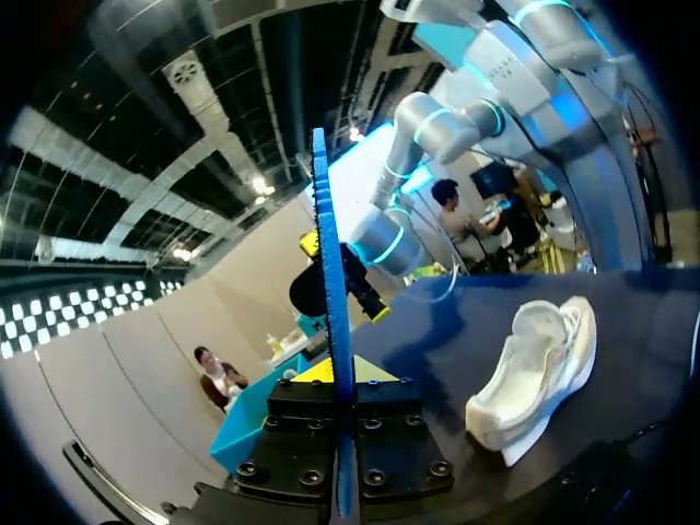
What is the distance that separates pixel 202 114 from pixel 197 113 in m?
0.137

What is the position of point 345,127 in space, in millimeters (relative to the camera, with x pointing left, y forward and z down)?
(85, 5644, -3943)

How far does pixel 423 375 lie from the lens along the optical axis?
1.540 ft

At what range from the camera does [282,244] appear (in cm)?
243.0

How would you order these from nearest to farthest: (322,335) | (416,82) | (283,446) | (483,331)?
1. (283,446)
2. (483,331)
3. (322,335)
4. (416,82)

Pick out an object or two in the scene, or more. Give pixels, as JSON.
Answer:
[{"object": "sneaker", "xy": [538, 373]}, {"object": "insole", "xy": [329, 252]}]

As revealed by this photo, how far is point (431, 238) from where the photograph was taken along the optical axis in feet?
7.237

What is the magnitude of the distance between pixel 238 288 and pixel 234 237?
4.726m

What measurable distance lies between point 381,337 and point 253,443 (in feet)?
1.897

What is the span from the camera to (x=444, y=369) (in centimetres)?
44.2

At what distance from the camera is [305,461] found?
1.91 inches

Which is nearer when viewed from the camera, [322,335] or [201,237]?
[322,335]

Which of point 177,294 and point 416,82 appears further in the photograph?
point 416,82

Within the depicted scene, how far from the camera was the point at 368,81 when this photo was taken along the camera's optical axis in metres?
4.301

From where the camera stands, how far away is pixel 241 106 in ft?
10.675

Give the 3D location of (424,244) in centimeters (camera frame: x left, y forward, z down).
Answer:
(-79.2, 229.1, -24.2)

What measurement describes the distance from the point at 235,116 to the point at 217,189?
2188mm

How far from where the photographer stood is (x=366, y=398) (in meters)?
0.070
